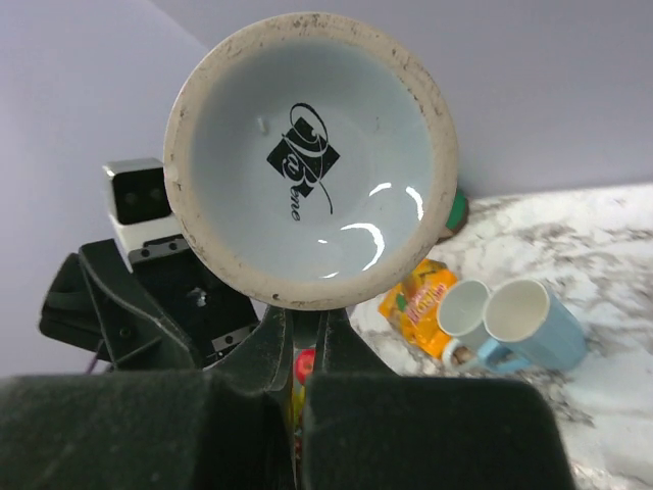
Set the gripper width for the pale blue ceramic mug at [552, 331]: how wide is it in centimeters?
10.5 cm
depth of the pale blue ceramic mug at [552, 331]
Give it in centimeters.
43.4 cm
